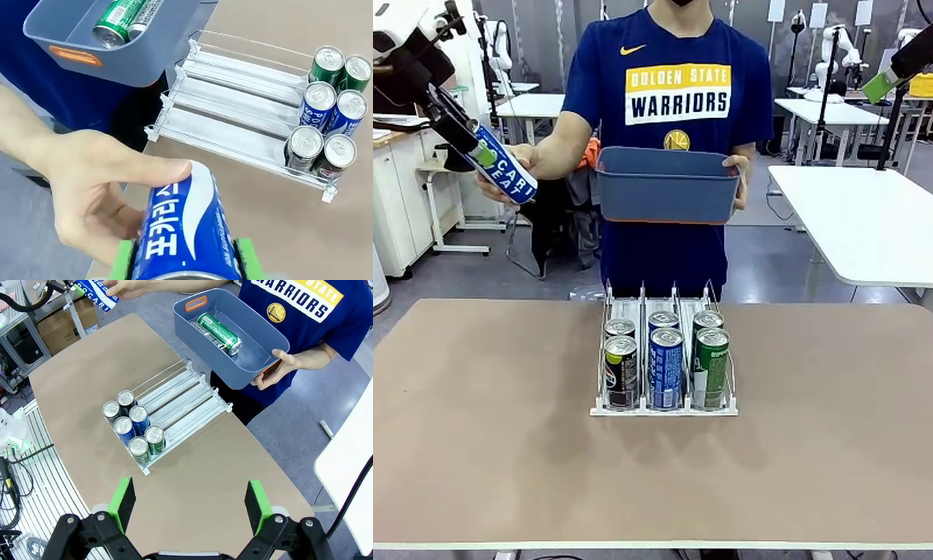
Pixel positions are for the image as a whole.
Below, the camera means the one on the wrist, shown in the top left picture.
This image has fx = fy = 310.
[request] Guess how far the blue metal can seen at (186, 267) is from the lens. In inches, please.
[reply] Somewhere near 4.1 inches.
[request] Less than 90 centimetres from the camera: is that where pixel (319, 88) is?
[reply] yep
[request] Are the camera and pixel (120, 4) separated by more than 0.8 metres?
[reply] nope
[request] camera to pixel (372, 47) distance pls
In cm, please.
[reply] Somewhere near 60.1 centimetres.
